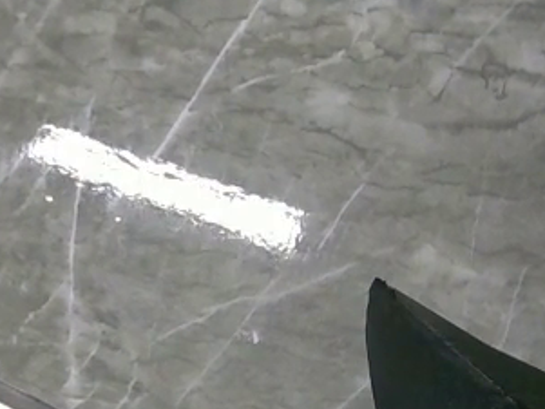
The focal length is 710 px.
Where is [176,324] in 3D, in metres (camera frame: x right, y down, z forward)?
(-0.042, 0.052, 0.307)

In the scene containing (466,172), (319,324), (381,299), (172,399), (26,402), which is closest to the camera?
(381,299)

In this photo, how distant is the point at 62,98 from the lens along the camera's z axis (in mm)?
307

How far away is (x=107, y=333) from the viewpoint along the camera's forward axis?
318 millimetres

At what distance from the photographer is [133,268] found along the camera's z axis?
1.015ft

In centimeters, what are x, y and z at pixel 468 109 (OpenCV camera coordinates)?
(6.9, -3.4, 26.2)

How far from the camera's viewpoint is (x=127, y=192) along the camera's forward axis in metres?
0.30

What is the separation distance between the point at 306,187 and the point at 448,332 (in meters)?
0.17

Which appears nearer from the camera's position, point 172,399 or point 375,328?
point 375,328

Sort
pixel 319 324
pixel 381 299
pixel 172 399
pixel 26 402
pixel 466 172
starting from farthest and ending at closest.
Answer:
1. pixel 26 402
2. pixel 172 399
3. pixel 319 324
4. pixel 466 172
5. pixel 381 299

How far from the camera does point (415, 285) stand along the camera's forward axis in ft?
0.91

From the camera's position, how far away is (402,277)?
0.28m

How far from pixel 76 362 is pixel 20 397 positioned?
0.04 m

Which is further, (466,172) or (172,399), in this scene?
(172,399)

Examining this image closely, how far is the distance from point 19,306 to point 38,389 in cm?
4.2

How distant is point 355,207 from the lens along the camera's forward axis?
0.913ft

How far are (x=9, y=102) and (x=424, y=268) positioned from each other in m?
0.19

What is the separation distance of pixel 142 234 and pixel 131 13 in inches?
3.68

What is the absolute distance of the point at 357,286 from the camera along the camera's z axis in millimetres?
283

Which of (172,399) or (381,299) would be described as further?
(172,399)

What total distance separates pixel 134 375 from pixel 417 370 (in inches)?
8.88

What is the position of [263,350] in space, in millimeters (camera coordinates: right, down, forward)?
(-4, 61, 298)

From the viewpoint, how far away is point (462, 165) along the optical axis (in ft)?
0.87
